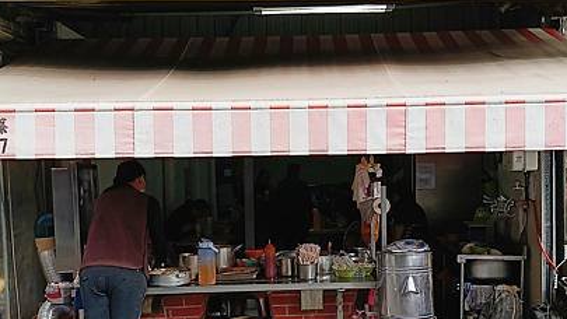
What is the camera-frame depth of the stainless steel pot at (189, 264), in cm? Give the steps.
Opposite edges: (190, 253), (190, 278)
Actual size parallel to the image plane ≈ 22.1 cm
Size in pixels = 278 - 253 = 25 px
Focal length ≈ 810 px
Depth = focal length × actual size / size in pixels = 810 × 22.1 / 25 = 716.0 cm
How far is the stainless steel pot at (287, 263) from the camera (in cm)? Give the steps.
Opposite edges: (286, 251), (287, 279)
Actual size parallel to the image plane ≈ 24.8 cm
Size in pixels = √((287 - 286)² + (279 - 251)²) = 28 px
Depth = focal length × actual size / size in pixels = 810 × 24.8 / 28 = 717.4 cm
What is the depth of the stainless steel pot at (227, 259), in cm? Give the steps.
Opposite edges: (219, 245), (219, 271)
Actual size parallel to the image plane ≈ 23.8 cm
Size in pixels = 271 - 245 = 26 px
Depth = focal length × actual size / size in pixels = 810 × 23.8 / 26 = 741.5 cm
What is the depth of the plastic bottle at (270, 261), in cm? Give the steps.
Opposite edges: (269, 241), (271, 281)
Actual size parallel to the image plane ≈ 34.3 cm
Size in pixels = √((271 - 269)² + (281 - 241)²) = 40 px
Depth = focal length × actual size / size in pixels = 810 × 34.3 / 40 = 694.6 cm
